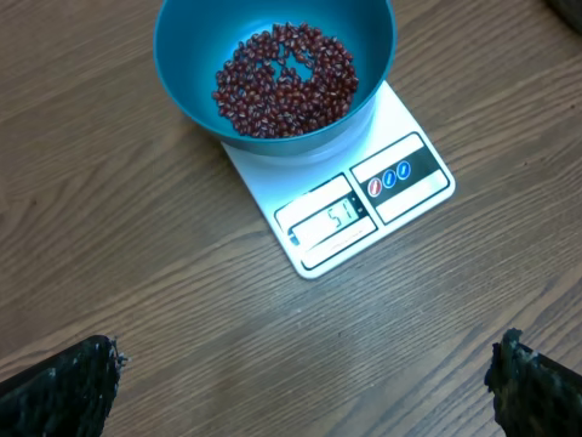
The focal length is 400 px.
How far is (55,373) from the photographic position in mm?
76

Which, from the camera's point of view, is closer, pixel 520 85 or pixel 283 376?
pixel 283 376

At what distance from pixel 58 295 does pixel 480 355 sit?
0.349 m

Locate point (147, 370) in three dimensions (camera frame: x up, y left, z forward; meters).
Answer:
(-0.121, 0.114, 0.317)

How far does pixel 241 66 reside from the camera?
334 millimetres

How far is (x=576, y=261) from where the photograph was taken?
1.029ft

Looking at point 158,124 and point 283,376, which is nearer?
point 283,376

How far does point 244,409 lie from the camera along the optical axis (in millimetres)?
304

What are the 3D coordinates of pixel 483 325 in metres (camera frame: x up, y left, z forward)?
(-0.086, -0.154, 0.306)

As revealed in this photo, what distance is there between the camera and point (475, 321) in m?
0.308

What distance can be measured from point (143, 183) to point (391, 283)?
234 mm

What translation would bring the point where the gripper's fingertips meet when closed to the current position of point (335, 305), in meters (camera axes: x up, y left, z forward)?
(-0.037, -0.033, 0.224)

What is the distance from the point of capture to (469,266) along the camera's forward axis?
319 mm

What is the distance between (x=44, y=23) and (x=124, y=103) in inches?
5.44

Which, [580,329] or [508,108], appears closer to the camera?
[580,329]

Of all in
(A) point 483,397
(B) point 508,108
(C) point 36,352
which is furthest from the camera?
(B) point 508,108

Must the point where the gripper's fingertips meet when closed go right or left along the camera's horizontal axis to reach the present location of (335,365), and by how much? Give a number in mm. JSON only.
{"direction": "right", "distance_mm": 31}

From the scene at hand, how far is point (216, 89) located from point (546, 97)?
30.1cm

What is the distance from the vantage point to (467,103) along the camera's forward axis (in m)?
0.358

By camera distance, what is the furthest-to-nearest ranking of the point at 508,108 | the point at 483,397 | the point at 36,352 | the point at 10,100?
the point at 10,100 > the point at 508,108 > the point at 36,352 > the point at 483,397

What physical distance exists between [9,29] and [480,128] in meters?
0.485

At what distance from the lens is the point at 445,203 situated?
334mm

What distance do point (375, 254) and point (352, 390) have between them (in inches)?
4.28

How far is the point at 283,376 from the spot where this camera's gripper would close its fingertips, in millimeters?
232

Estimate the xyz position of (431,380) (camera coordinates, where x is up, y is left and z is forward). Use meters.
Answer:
(-0.126, -0.109, 0.299)

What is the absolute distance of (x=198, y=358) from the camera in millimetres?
317

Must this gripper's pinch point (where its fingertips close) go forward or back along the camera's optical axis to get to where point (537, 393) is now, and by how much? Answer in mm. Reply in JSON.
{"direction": "back", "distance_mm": 18}
